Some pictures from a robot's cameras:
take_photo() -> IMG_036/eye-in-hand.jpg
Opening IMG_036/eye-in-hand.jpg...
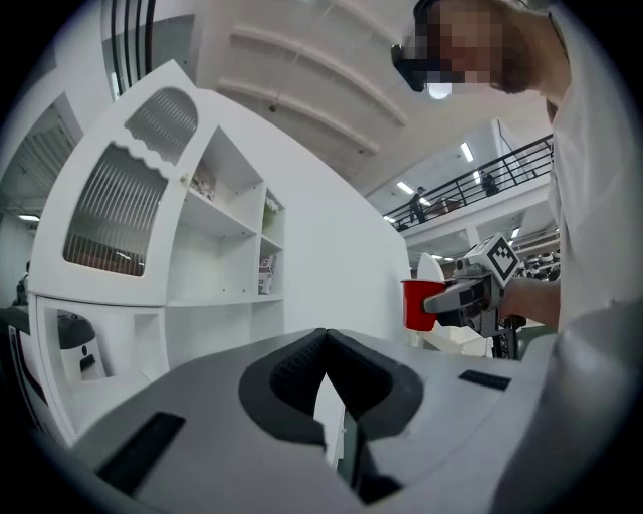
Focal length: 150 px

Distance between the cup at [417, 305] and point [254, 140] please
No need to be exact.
1.75 metres
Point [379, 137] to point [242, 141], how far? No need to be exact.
4.25 metres
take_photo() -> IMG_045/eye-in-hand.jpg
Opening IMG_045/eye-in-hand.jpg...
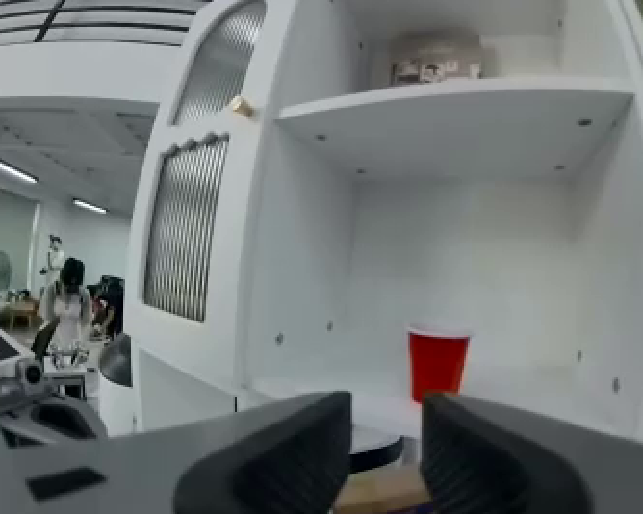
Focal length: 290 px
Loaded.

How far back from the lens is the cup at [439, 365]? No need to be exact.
0.25 metres
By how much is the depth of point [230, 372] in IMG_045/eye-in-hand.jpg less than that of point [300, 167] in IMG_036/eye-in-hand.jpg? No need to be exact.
1.16 metres
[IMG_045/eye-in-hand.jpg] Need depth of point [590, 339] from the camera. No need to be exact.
0.26 metres
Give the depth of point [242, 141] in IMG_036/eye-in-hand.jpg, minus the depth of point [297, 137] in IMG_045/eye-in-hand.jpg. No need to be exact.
0.72 metres
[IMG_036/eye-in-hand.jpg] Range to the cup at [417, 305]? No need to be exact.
0.20 metres
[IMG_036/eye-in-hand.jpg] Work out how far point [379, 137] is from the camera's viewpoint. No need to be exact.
3.66 metres
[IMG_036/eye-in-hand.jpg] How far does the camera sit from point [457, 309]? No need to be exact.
0.16 metres
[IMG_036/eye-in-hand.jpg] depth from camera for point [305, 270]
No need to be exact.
1.16 metres
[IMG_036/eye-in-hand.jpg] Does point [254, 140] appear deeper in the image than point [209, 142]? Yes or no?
yes
